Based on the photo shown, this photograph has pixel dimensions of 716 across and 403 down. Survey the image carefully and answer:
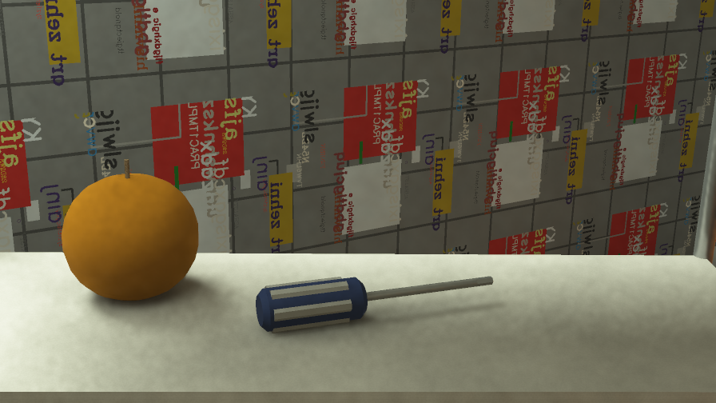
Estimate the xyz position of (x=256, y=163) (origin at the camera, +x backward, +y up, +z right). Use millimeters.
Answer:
(-767, 32, -85)

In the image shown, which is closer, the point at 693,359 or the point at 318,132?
the point at 693,359

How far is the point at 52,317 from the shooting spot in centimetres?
47.6

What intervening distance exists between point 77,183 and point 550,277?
36.8 cm

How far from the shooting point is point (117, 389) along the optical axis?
40.9cm

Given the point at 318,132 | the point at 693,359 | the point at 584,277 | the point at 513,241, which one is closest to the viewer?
the point at 693,359

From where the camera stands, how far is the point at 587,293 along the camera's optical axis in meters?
0.517

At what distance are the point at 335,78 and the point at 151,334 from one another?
1.232 ft

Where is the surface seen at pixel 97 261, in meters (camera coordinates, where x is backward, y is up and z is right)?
(-0.464, -0.030, -0.133)

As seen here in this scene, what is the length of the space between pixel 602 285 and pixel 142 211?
0.865 ft

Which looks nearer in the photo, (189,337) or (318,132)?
(189,337)

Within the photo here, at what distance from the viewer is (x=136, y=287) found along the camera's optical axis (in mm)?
473

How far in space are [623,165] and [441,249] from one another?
0.248 meters

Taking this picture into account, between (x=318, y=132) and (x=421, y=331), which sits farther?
(x=318, y=132)

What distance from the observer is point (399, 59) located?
2.658ft

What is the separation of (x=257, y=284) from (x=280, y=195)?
27.1 centimetres

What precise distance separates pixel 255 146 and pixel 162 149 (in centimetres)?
8.0

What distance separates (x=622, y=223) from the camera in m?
1.025

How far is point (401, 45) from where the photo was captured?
807 mm

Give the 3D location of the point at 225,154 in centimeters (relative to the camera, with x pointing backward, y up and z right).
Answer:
(-75.0, 3.9, -10.9)

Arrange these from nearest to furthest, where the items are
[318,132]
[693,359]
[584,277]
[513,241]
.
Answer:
[693,359]
[584,277]
[318,132]
[513,241]

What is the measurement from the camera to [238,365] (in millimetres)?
432

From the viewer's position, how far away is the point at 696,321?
0.484m
